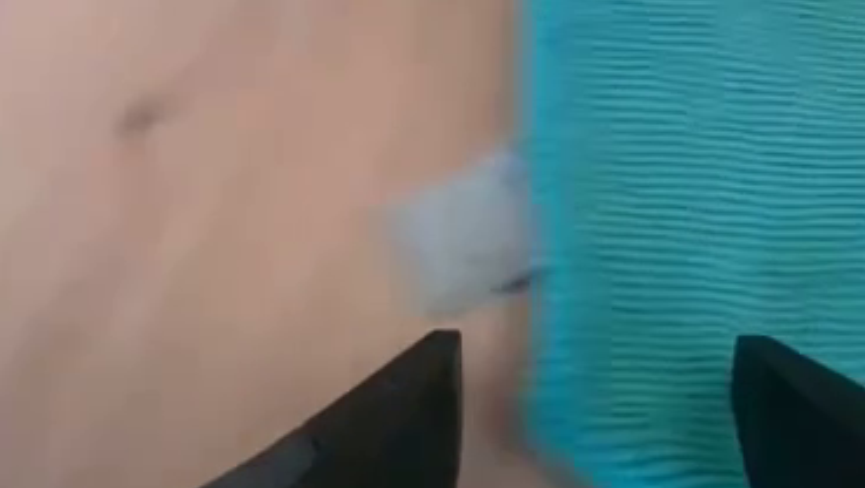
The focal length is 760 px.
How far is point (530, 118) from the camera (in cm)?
12.4
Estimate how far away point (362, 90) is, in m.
0.121
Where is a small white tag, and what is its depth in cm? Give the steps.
Pixel: (462, 228)
Endpoints: (398, 258), (538, 209)
Apparent size = sqrt((538 - 398)**2 + (258 - 209)**2) = 148 px
Physical size ~ 2.3 cm
Depth = focal length * physical size / apparent size = 760 * 2.3 / 148 = 11.8 cm
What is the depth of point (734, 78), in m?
0.133
